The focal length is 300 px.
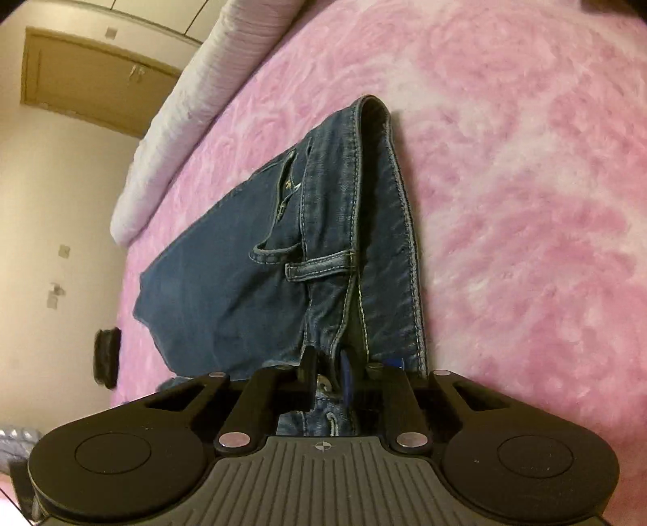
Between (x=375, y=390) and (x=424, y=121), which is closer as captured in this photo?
(x=375, y=390)

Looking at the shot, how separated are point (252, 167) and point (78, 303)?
218.4 cm

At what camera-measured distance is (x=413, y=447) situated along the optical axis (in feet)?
0.182

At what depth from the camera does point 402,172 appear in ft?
0.532

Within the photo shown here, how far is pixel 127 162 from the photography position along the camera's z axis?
2.144 metres

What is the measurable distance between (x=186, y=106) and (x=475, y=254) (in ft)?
2.228

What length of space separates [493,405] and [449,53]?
0.220 meters

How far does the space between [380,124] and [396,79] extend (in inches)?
2.93

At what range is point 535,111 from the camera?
0.358 feet

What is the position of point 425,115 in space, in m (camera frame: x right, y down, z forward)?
(0.065, -0.108, 0.167)

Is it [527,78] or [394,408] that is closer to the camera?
[394,408]

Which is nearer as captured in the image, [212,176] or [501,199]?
[501,199]

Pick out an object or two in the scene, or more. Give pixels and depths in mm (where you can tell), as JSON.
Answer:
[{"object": "jeans", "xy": [324, 227], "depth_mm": 181}, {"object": "pink patterned bedspread", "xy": [526, 182], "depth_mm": 112}, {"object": "pale folded quilt", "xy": [182, 117], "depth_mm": 568}, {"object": "wooden cupboard door", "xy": [93, 77]}]

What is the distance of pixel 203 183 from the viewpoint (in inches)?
20.73

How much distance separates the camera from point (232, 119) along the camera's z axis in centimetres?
49.3

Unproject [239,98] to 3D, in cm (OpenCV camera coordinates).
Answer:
(-16.5, -35.4, 49.3)

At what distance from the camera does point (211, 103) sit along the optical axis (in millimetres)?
532

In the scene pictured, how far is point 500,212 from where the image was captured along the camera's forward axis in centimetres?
12.1
